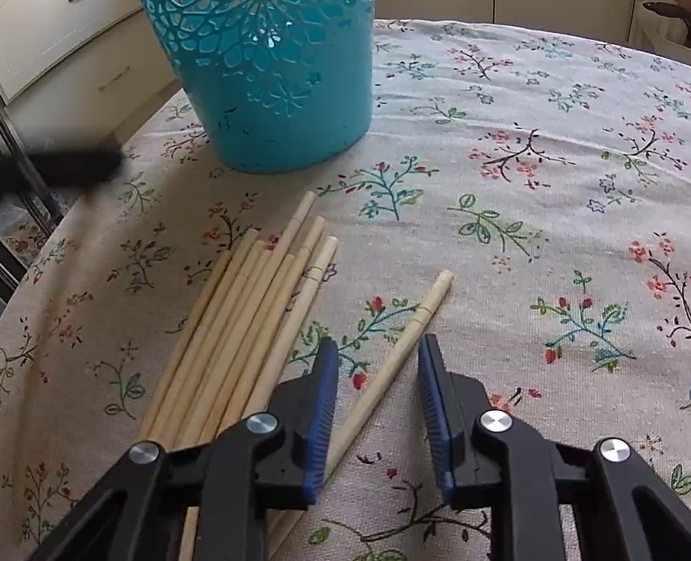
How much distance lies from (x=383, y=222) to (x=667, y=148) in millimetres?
185

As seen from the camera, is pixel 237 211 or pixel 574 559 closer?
pixel 574 559

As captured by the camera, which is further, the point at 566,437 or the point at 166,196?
the point at 166,196

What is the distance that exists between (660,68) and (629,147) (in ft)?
0.53

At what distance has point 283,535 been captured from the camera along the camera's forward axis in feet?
0.33

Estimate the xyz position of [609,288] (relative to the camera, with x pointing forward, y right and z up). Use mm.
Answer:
(128, 103, -5)

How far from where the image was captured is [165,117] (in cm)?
26.4

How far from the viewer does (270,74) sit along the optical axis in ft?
0.50

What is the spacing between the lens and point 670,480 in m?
0.08

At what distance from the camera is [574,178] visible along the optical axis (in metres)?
0.17

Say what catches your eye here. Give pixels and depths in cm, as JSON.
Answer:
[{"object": "floral cloth", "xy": [602, 211], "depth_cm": 15.1}, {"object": "lone chopstick", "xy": [409, 331], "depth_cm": 13.4}, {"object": "bin", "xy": [259, 20], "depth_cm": 12.8}]

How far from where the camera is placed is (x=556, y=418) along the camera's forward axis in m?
0.11

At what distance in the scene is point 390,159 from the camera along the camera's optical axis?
0.636ft

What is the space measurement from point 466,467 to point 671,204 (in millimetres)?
175

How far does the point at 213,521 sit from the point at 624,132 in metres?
0.26

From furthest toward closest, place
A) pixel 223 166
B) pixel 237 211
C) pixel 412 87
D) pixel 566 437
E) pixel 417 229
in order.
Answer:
pixel 412 87
pixel 223 166
pixel 237 211
pixel 417 229
pixel 566 437

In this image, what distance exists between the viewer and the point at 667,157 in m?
0.16

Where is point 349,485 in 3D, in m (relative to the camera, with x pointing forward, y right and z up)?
(0.108, 0.000, -0.062)
